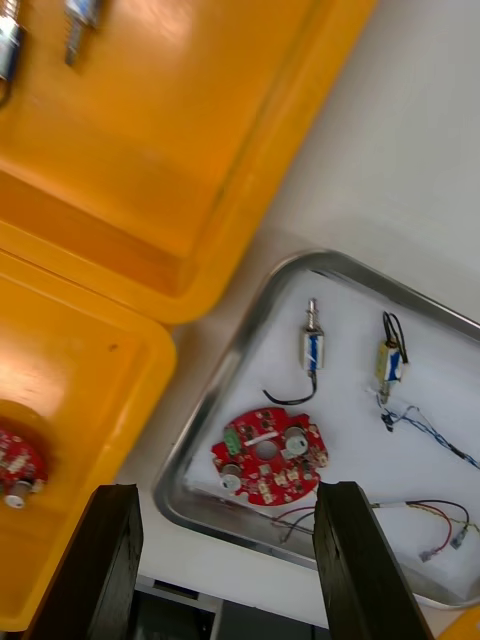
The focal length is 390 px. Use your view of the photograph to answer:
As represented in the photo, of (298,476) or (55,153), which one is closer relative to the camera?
(55,153)

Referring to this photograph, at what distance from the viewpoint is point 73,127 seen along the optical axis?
9.38 inches

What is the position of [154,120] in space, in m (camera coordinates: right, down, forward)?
(-0.046, -0.116, 0.238)

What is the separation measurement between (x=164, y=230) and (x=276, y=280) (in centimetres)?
8.2

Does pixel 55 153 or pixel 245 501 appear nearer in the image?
pixel 55 153

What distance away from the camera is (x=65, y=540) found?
0.28m

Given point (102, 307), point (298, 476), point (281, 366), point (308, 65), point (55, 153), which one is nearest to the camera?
point (308, 65)

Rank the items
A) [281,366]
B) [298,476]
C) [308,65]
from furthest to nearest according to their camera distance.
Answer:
1. [298,476]
2. [281,366]
3. [308,65]

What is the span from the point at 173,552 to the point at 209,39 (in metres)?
0.42

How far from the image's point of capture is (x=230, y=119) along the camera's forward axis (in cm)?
23.9

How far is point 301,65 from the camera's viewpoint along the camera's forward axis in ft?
0.59

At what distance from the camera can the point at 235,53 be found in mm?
226

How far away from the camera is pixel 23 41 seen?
0.22m

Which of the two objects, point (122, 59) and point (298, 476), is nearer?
point (122, 59)

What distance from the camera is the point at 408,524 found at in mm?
368

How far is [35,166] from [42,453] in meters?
0.23

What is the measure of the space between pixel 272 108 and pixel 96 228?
0.418 ft

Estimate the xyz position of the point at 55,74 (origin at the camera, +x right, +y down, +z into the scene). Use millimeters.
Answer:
(-102, -138, 227)

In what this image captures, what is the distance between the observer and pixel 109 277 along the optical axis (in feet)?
0.68

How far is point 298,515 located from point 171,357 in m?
0.23

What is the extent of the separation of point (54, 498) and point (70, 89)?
12.84 inches

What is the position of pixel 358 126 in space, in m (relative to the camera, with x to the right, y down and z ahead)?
(0.080, -0.115, 0.245)

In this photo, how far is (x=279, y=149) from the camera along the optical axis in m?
0.18
